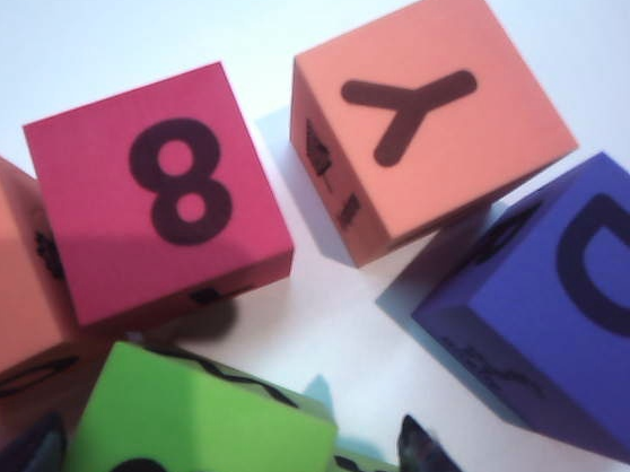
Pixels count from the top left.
Question: Would a robot that believes the purple block at pixel (x=540, y=296) is further left than the lime-green block at pixel (x=203, y=431) in this view be mistaken?
Answer: yes

Question: If image x increased to the left instead, would the x of the purple block at pixel (x=540, y=296) minus the x of the lime-green block at pixel (x=203, y=431) be negative or positive?
Answer: negative

